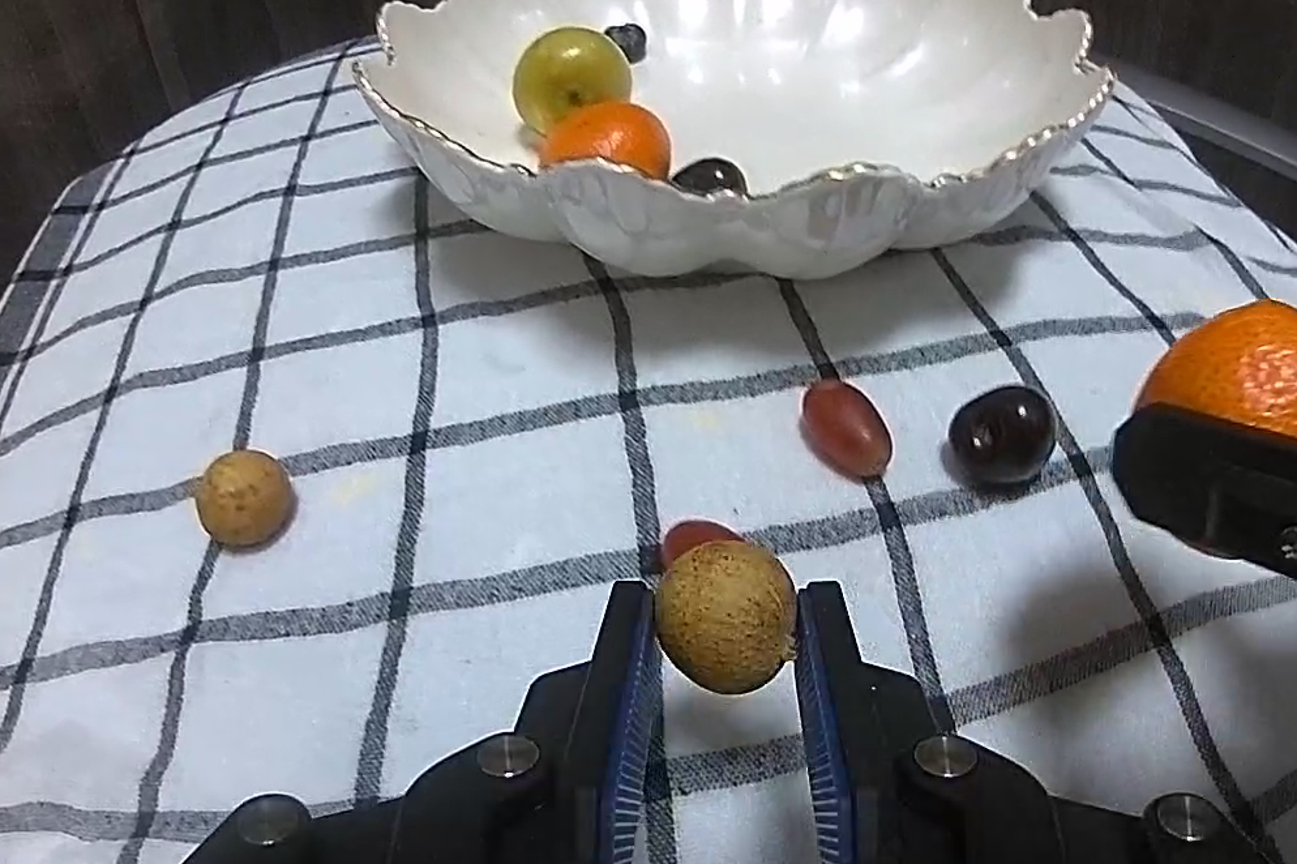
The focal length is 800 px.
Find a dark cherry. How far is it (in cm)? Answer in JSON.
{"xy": [1005, 436], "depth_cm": 19.4}
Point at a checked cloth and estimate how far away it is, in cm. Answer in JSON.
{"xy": [489, 418], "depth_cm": 22.5}
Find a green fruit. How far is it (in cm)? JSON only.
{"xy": [570, 71], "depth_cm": 28.8}
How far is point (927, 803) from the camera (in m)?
0.073
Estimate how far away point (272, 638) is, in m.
0.171
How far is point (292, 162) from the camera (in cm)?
32.7
